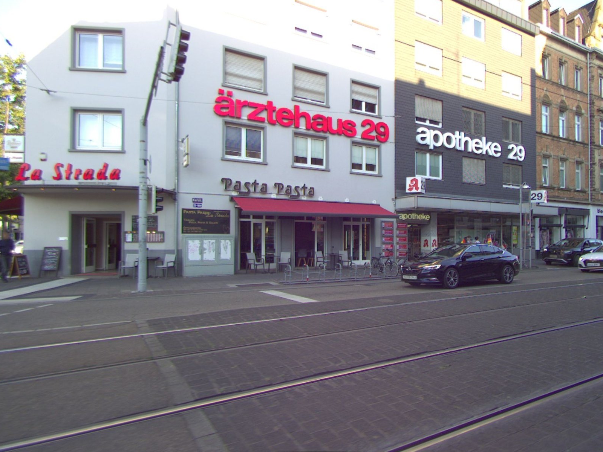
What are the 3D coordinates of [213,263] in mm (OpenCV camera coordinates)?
(-3576, 1467, 15357)

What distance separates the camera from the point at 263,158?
1699 cm

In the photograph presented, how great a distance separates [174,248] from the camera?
1522 cm

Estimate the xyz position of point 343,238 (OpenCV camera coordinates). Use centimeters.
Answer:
(260, 75, 2292)

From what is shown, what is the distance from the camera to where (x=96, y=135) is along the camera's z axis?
15241mm

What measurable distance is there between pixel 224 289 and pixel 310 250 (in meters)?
7.86

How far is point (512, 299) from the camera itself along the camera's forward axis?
826cm

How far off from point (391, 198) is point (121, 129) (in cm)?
1330

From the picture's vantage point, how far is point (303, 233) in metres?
23.3

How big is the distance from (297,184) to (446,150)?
1026 cm

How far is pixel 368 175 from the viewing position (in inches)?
772

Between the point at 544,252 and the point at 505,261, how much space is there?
11.1 metres

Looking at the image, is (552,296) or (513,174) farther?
(513,174)

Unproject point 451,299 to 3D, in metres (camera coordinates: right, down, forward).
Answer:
(3.48, 1.64, 8.40)

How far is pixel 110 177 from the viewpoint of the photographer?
15063mm

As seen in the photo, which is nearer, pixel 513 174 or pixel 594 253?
pixel 594 253

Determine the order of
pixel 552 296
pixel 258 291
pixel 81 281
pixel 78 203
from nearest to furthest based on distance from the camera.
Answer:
pixel 552 296 < pixel 258 291 < pixel 81 281 < pixel 78 203

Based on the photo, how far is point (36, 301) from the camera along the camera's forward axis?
375 inches

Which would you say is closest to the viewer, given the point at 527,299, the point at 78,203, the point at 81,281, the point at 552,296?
the point at 527,299

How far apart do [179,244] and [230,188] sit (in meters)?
3.07

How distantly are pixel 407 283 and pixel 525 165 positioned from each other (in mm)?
18935

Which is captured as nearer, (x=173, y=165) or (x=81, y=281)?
(x=81, y=281)

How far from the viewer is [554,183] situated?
27.5 meters
